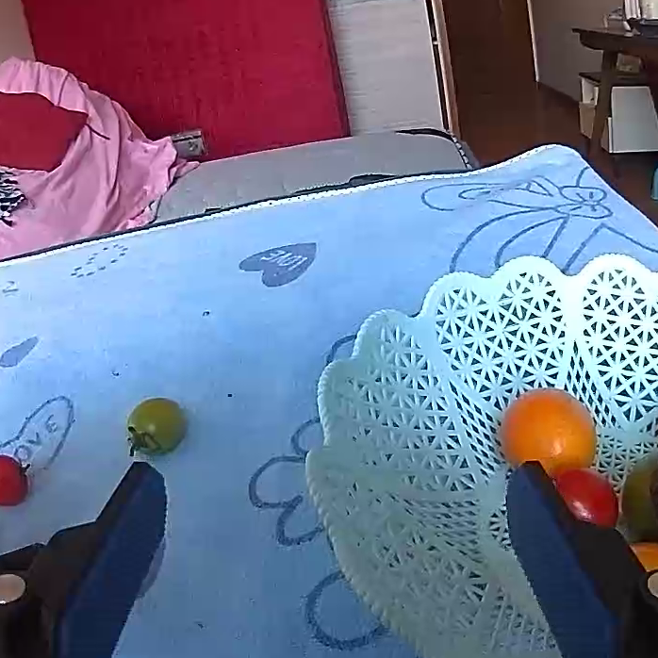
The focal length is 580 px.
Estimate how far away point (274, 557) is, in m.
0.21
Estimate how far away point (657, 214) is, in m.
2.09
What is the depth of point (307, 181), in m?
1.81
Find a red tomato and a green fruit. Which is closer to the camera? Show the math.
Red tomato: at (591, 498), depth ≈ 16.6 cm
Green fruit: at (156, 426), depth ≈ 26.9 cm
Comparison: 16.6 < 26.9
Answer: red tomato
